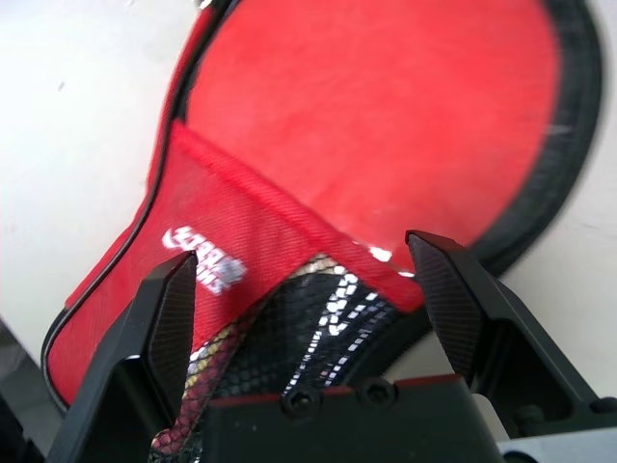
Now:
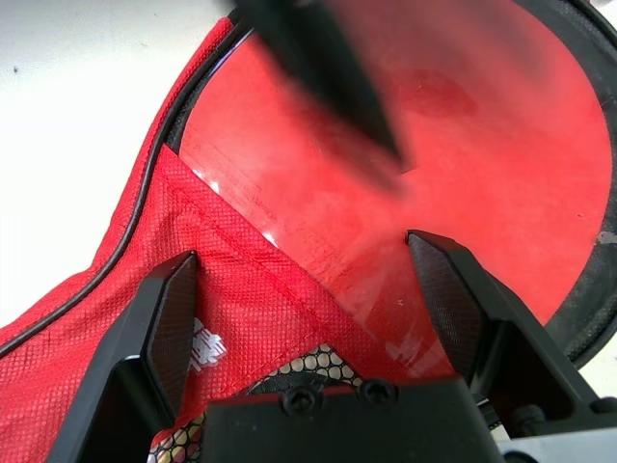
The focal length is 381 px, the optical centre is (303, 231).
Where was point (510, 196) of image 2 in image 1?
[473, 112]
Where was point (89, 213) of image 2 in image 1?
[128, 189]
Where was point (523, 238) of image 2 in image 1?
[491, 146]
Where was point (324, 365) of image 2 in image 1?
[326, 273]
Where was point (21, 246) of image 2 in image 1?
[84, 222]
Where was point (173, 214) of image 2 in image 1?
[191, 178]
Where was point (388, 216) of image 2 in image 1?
[364, 148]
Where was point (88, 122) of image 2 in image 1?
[117, 121]
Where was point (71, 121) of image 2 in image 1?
[105, 122]
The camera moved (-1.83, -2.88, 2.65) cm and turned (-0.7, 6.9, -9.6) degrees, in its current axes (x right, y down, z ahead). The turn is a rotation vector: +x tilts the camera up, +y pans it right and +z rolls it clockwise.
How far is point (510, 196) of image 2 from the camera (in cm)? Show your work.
Same point in image 1: (473, 112)
Lens distortion: small
Corrected for the turn = (473, 112) rotated by (0.7, -6.9, 9.6) degrees = (438, 138)
Parallax in x = 438 - 510 = -72 px
Pixels from centre = 438 - 303 = 135 px
Depth = (focal length × move right - pixels from centre × move ahead) / parallax = (381 × (-1.83) - 135 × 2.65) / (-72) = (-697.23 - 357.75) / (-72) = -1054.98 / (-72) = 14.7 cm
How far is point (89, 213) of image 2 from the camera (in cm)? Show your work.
Same point in image 1: (128, 189)
Lens distortion: small
Corrected for the turn = (128, 189) rotated by (0.7, -6.9, 9.6) degrees = (79, 147)
Parallax in y = 147 - 213 = -66 px
Pixels from centre = 147 - 231 = -84 px
Depth = (focal length × move down - pixels from centre × move ahead) / parallax = (381 × (-2.88) - (-84) × 2.65) / (-66) = (-1097.28 - (-222.6)) / (-66) = -874.68 / (-66) = 13.3 cm
